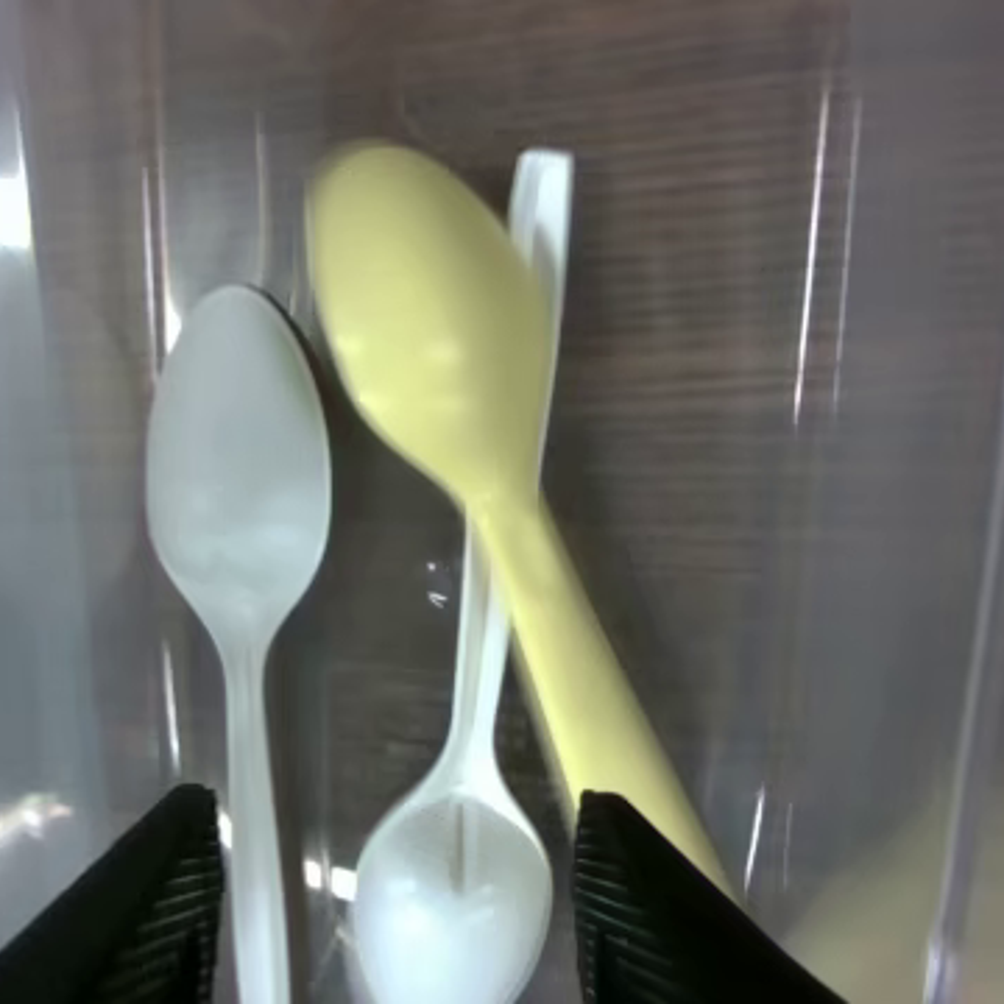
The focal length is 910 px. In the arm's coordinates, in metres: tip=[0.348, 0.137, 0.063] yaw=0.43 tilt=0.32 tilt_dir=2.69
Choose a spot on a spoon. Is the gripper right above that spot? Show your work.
Spoon: pixel (241, 444)
Going straight down, the gripper lands at: (474, 633)
Error right in the picture ~ -0.039 m
Error up in the picture ~ 0.033 m
Picture right, in the arm's axes = (cos(yaw), sin(yaw)) = (cos(0.43), sin(0.43)) = (0.909, 0.417)
Picture up, in the arm's axes = (-sin(yaw), cos(yaw)) = (-0.417, 0.909)
Move = error right * picture right + error up * picture up = -0.039 * (0.909, 0.417) + 0.033 * (-0.417, 0.909) = (-0.049, 0.014) m
Goal = tip + move = (0.348, 0.137) + (-0.049, 0.014) = (0.299, 0.151) m
Distance to move = sqrt((-0.049)**2 + 0.014**2) = 0.051 m
Lined up (within 0.02 m)? 0.051 >= 0.02, so no
